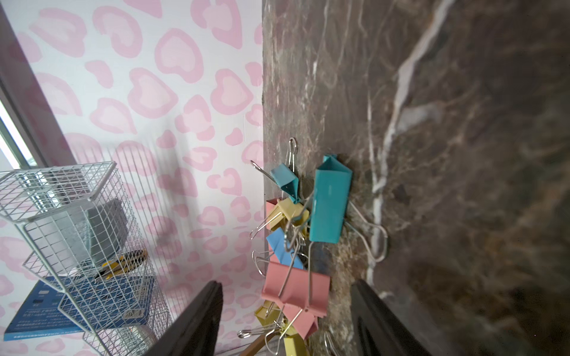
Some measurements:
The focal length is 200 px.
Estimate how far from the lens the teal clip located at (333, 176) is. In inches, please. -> about 4.5 in
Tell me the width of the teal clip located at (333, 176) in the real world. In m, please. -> about 0.021 m
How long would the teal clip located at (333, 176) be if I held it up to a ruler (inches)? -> about 2.1 in
